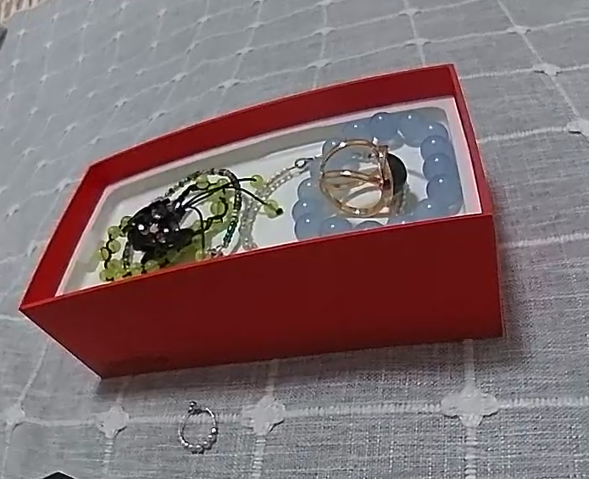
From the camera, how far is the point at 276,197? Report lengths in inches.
8.0
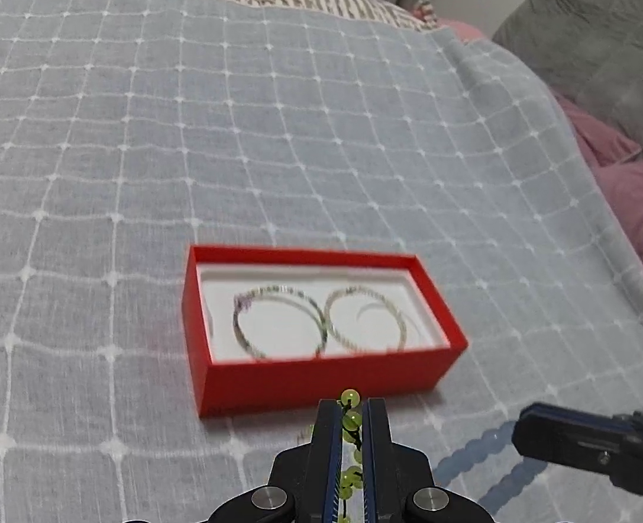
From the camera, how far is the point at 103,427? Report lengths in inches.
8.5
